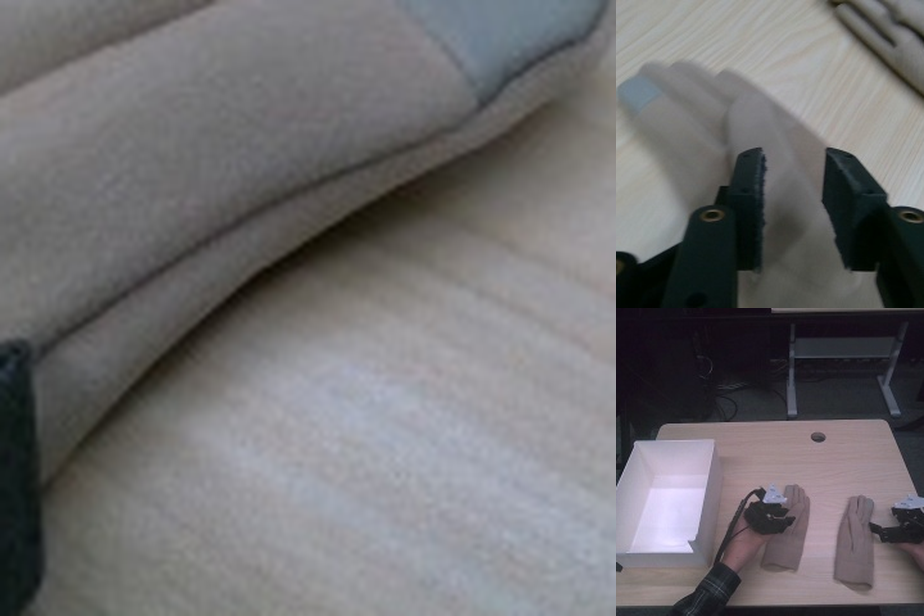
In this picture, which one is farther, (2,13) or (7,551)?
(2,13)

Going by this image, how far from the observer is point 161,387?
0.11 meters

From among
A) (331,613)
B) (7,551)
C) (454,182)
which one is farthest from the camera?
(454,182)

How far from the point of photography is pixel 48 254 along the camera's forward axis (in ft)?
0.34

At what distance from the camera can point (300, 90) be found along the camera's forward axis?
4.15 inches

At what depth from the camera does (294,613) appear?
0.10 meters

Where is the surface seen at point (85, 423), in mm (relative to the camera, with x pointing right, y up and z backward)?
(-21, -11, -107)

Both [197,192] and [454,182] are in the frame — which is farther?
[454,182]

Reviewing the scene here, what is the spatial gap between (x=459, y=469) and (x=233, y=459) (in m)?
0.02

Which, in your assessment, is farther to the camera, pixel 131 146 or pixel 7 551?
pixel 131 146

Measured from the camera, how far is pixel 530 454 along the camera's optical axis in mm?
108

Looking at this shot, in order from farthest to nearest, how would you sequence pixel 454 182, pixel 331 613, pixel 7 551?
pixel 454 182 > pixel 331 613 > pixel 7 551

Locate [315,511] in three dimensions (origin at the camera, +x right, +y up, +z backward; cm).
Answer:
(0.1, -1.9, -10.6)

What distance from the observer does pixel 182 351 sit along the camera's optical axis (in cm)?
11.6

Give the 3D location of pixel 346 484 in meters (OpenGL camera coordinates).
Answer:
(0.004, -0.017, -0.107)

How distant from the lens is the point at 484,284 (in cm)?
11.7

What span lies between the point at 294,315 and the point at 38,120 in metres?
0.03

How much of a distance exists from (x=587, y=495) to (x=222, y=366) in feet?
0.13

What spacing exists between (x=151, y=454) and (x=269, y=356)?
15 millimetres

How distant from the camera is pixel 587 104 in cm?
12.8

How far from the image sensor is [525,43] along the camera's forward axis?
0.11 metres
